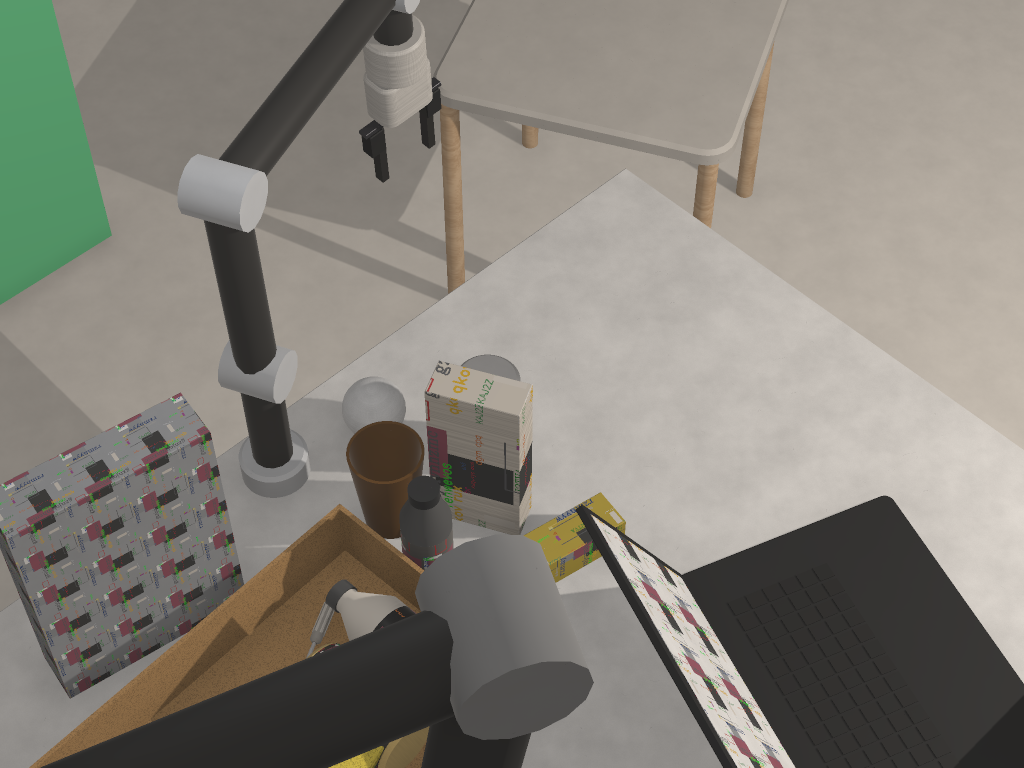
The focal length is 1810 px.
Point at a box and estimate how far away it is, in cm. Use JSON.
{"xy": [481, 445], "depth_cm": 171.8}
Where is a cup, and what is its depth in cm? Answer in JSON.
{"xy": [384, 462], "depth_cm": 181.0}
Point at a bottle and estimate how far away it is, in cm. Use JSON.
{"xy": [425, 523], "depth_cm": 168.7}
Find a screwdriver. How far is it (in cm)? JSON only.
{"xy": [321, 626], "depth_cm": 173.9}
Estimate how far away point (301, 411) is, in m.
1.920
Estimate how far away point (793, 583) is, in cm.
177.0
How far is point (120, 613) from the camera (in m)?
1.662
